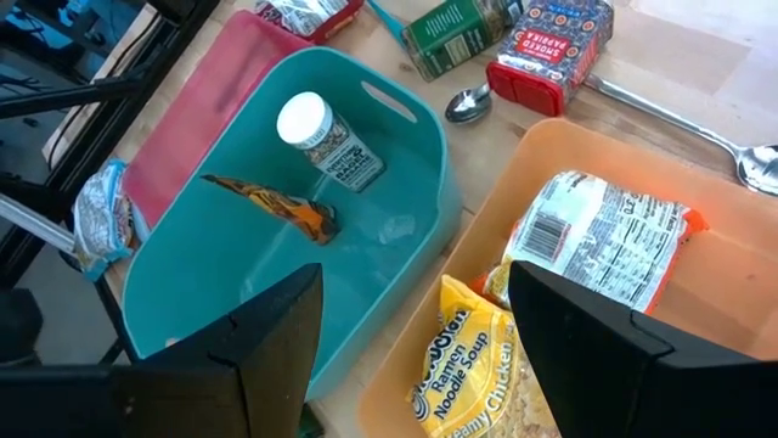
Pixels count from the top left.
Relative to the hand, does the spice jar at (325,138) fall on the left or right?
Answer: left
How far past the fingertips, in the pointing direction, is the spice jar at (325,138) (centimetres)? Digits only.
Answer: 21.4
